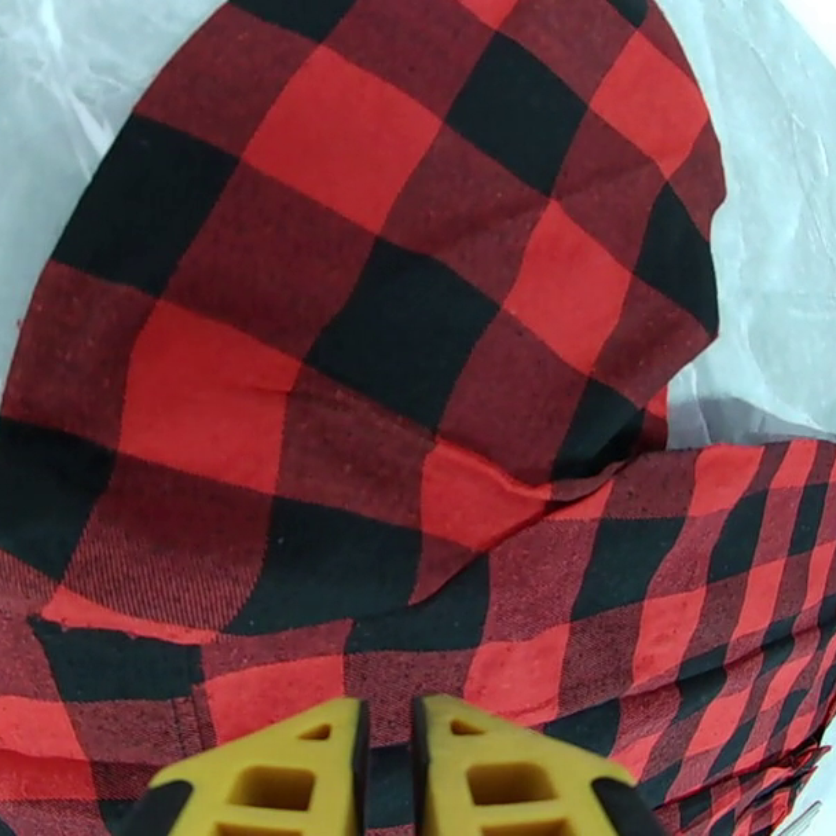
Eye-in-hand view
Question: Compute the distance along the gripper's forward axis from the finger tips to the check cloth at 409,343. In inches, please.
Answer: 3.1 in

Question: Before grasping the check cloth at 409,343, what lateral and vertical alignment move is needed? In inches, please.
Answer: right: 0.1 in, then up: 1.5 in

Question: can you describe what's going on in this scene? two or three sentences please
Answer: a piece of checked fabric in red, dark red and black is lying folded and rumpled on a pale, shiny surface that looks like plastic sheeting. two yellow gripper fingers with dark inner edges reach in from the bottom, with a narrow gap between them. they don't seem to be holding anything.

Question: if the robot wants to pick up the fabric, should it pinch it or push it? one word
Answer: pinch

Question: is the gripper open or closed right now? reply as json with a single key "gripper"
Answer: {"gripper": "slightly open"}

